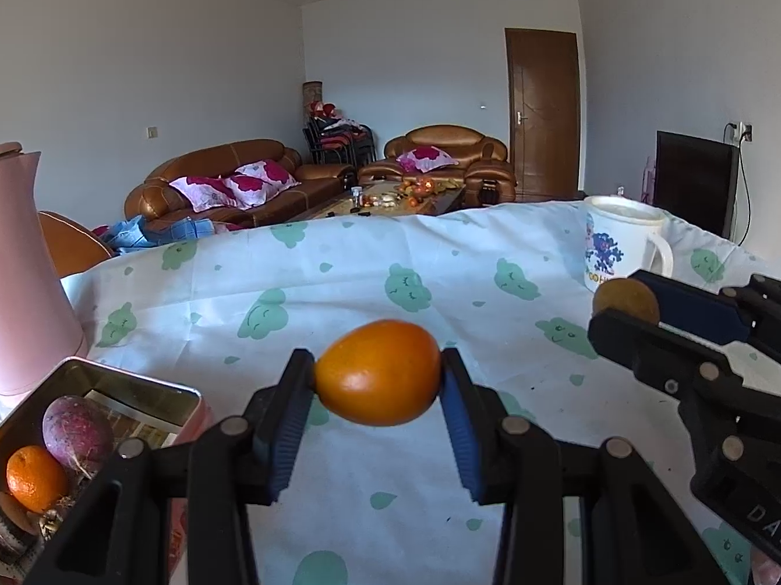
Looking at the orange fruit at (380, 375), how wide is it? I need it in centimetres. About 3.7cm
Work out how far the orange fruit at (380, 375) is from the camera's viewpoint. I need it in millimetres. About 96mm
